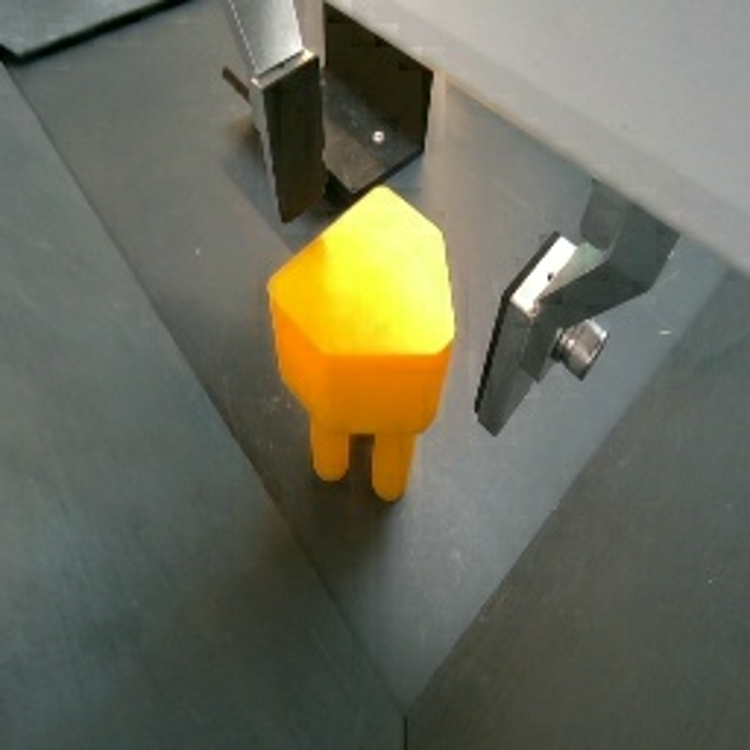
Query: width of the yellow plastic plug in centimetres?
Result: ~6.7 centimeters
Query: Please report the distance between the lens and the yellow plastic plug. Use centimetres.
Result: ~15.7 centimeters
